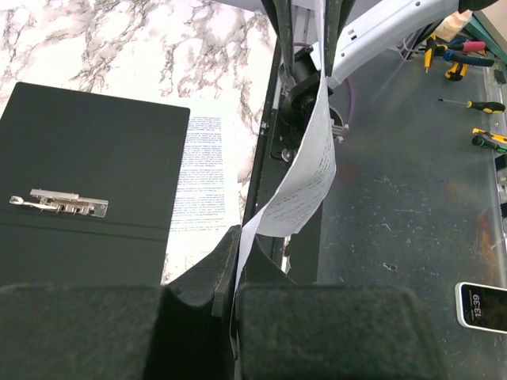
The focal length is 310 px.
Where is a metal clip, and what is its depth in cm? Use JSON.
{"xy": [51, 201], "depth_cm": 48.6}
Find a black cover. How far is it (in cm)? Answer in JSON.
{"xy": [113, 150], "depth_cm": 53.5}
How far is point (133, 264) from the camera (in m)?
0.48
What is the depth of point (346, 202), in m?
0.58
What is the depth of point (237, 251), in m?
0.11
